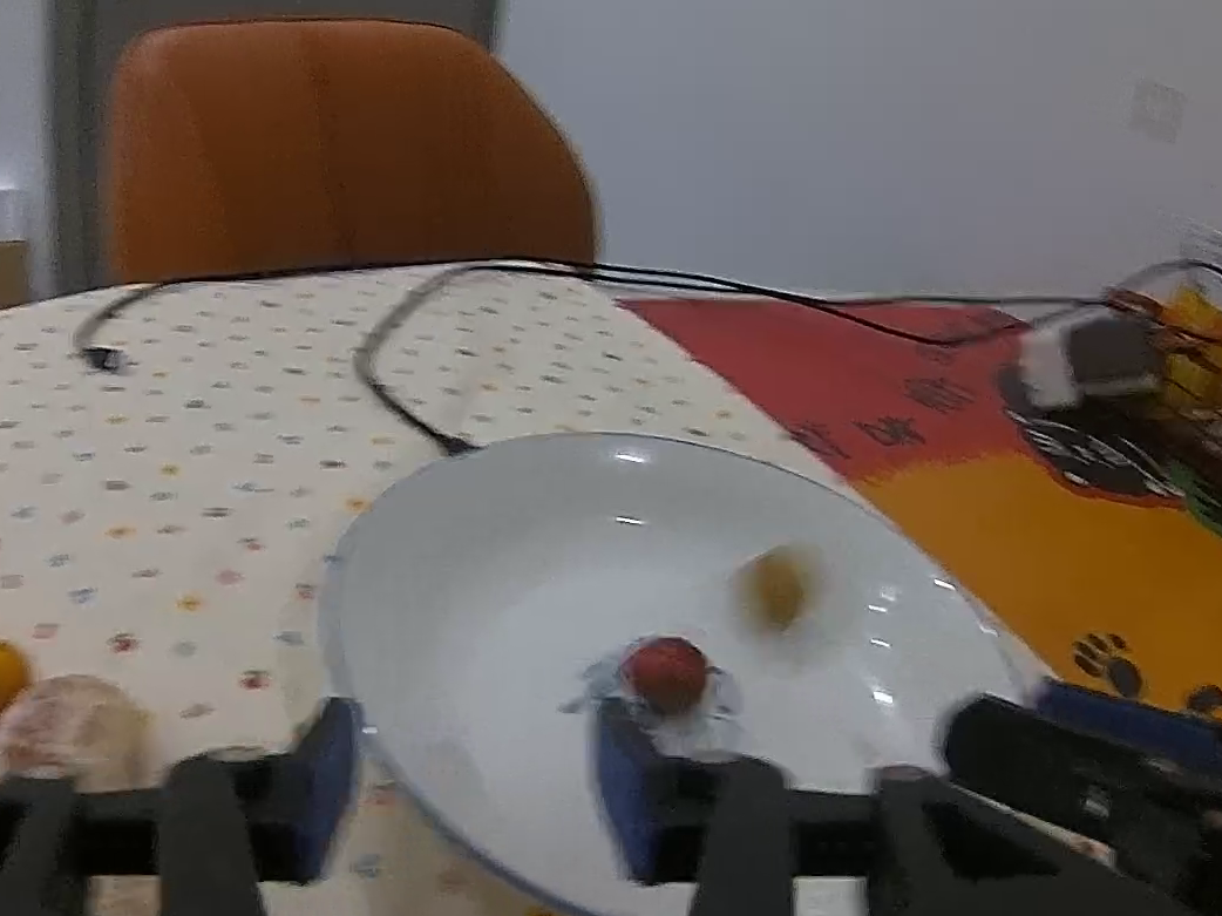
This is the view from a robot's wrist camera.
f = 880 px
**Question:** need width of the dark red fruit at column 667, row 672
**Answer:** 2.4 cm.

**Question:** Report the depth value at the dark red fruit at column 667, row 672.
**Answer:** 23.9 cm.

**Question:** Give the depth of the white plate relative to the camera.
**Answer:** 29.0 cm.

